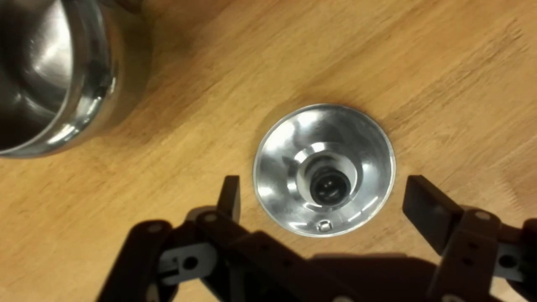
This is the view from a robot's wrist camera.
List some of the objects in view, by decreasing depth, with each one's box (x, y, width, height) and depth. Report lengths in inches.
1. silver metal lid: [253, 104, 143, 133]; 7.5 in
2. stainless steel pot: [0, 0, 151, 157]; 5.0 in

